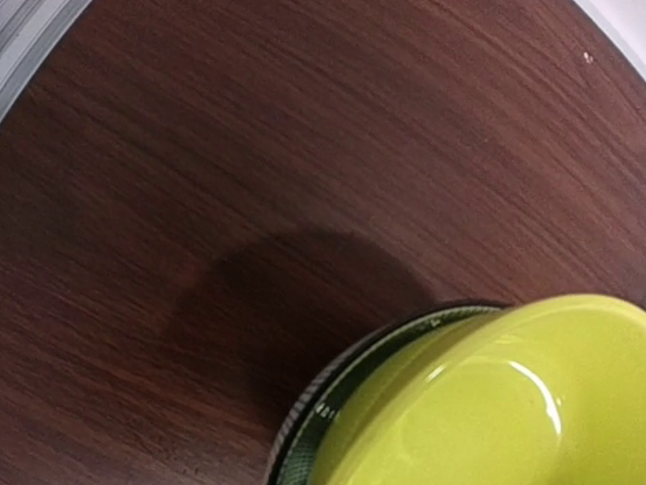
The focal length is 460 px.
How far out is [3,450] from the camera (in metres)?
0.120

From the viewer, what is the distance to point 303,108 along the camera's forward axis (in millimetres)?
162

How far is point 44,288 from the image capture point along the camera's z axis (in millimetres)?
130

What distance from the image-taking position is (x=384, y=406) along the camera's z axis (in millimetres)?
72

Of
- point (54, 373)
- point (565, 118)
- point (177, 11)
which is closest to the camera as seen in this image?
point (54, 373)

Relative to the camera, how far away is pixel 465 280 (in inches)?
6.98

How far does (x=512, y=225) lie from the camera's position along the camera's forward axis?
0.186 metres

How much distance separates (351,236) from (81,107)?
10.5cm

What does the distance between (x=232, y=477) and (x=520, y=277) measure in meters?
0.141

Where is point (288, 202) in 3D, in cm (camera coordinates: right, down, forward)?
(-1.2, -1.4, 15.7)

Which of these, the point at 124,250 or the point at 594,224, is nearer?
the point at 124,250

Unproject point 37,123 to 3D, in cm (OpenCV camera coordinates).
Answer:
(-9.6, -4.2, 13.3)

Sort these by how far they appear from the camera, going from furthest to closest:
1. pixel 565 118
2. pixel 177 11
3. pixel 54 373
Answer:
pixel 565 118 → pixel 177 11 → pixel 54 373

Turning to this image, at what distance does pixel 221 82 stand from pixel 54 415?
12.8cm

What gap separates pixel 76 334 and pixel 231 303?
5.3 centimetres

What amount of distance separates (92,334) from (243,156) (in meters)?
0.078

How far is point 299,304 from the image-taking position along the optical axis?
156 mm

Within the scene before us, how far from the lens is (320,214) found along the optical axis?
0.160 m

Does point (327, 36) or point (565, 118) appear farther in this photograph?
point (565, 118)

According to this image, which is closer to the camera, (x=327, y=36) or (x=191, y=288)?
(x=191, y=288)

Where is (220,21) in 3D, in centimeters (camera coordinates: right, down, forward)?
(-3.7, -8.2, 15.4)

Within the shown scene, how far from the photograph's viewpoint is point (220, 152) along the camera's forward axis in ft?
0.496

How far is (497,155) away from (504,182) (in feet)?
0.040
